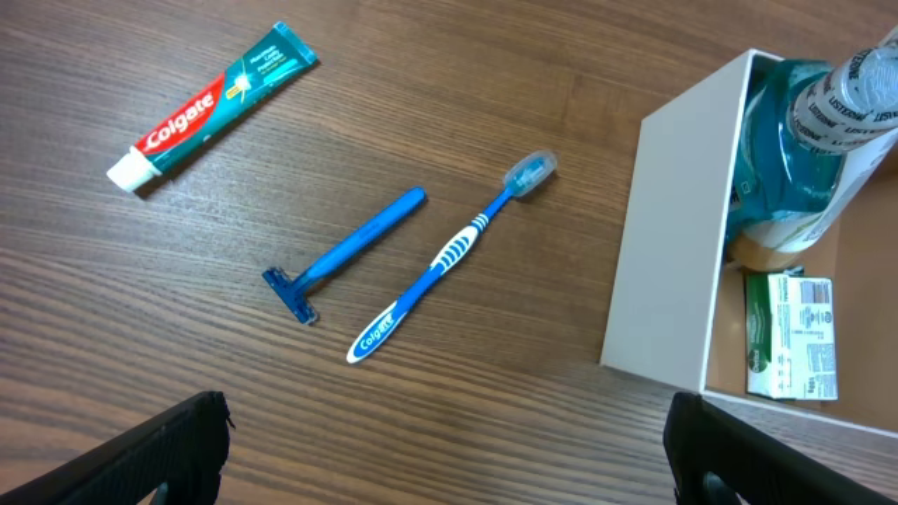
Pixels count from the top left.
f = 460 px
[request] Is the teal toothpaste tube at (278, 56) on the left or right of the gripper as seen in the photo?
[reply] left
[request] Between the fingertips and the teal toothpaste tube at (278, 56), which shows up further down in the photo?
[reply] the fingertips
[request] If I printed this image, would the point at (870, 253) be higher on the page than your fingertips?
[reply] yes
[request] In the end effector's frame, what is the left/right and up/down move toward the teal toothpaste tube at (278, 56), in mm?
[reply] left 110 millimetres; up 58 millimetres
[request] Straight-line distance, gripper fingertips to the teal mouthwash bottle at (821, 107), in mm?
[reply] about 204 millimetres
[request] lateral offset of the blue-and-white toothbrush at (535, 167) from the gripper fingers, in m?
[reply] right 0.057 metres
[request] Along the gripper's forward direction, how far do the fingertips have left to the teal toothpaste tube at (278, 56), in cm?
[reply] about 24.7 centimetres
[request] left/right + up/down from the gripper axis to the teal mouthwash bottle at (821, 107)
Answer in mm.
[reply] right 155 millimetres; up 45 millimetres
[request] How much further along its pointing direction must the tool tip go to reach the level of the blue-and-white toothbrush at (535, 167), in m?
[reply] about 0.225 metres
